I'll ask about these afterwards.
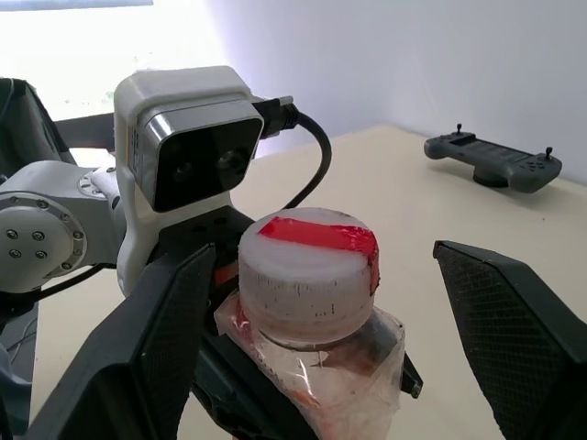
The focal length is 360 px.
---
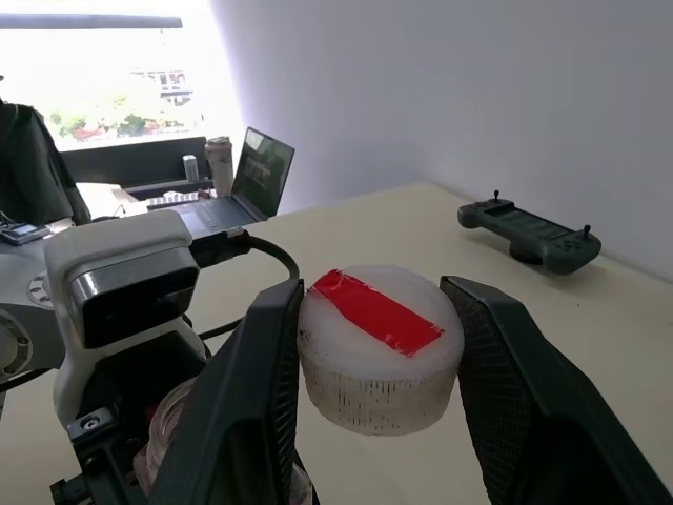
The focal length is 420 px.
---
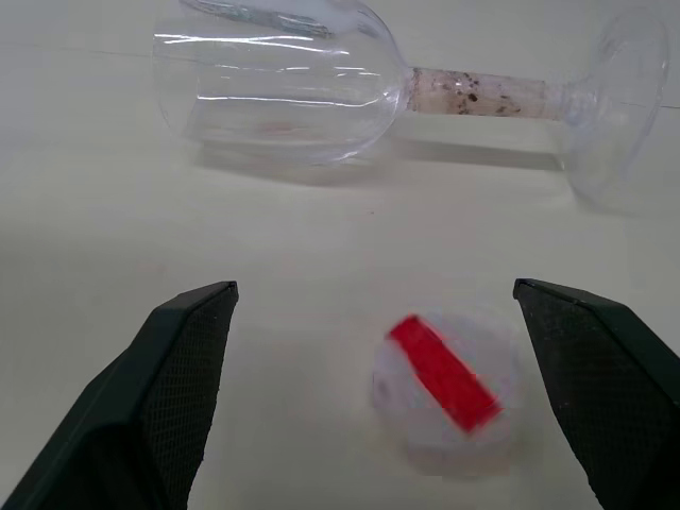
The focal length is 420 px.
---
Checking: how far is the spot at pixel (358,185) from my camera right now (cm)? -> 18.7
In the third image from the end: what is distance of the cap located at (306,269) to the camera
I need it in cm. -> 9.3
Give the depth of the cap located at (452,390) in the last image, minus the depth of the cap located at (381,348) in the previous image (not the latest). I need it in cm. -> 2.4
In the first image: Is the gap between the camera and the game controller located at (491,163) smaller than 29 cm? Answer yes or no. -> No
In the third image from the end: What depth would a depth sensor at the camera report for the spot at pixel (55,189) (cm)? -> 21.1
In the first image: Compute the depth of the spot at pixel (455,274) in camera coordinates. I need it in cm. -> 9.2
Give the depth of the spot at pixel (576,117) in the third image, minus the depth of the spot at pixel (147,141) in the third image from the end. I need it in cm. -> 8.2
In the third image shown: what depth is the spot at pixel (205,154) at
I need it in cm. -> 19.8
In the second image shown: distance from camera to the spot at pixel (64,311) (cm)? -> 14.7
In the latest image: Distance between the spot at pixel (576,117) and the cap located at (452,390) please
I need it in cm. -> 16.3
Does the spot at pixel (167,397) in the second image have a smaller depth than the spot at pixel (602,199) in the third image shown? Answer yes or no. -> Yes
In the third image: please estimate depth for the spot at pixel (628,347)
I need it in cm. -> 6.6
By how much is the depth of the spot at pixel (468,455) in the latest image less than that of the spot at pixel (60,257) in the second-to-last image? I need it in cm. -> 3.1
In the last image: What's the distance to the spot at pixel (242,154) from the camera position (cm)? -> 19.9
